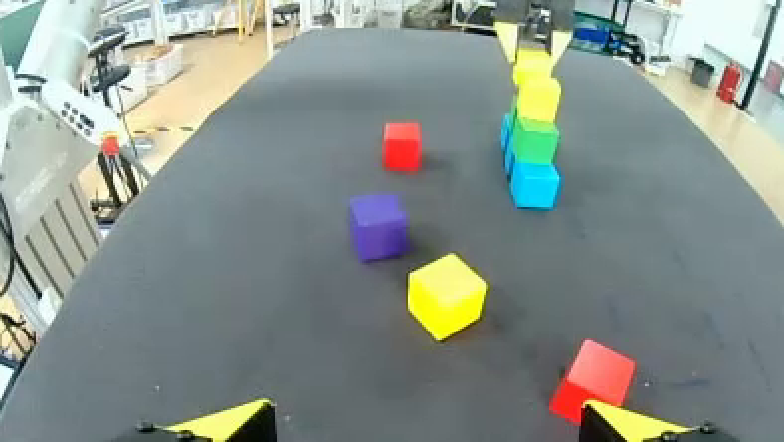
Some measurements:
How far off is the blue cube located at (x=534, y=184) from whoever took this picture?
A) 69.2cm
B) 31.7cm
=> B)
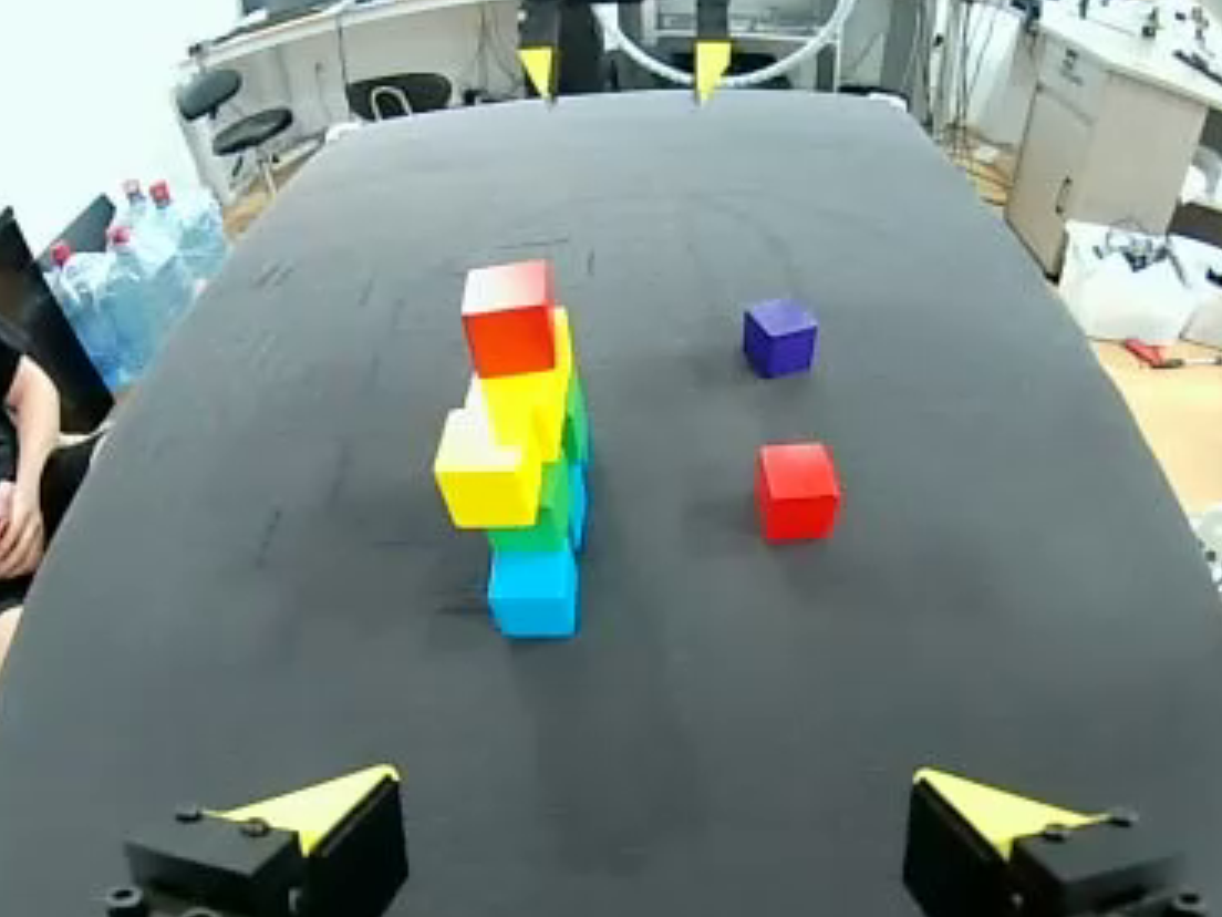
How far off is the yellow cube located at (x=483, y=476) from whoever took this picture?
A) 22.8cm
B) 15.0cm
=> A)
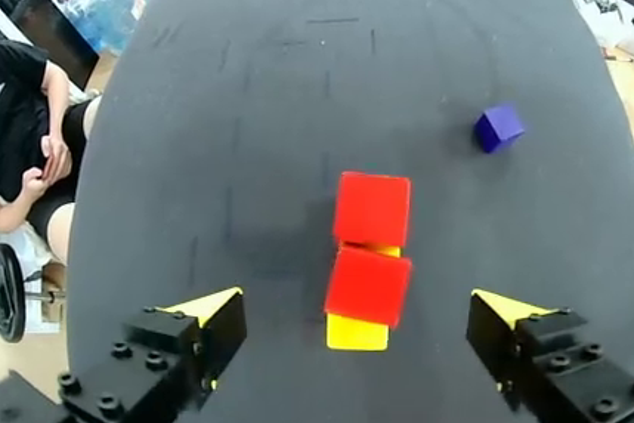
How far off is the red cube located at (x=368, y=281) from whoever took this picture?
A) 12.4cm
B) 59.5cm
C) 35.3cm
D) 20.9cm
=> A)
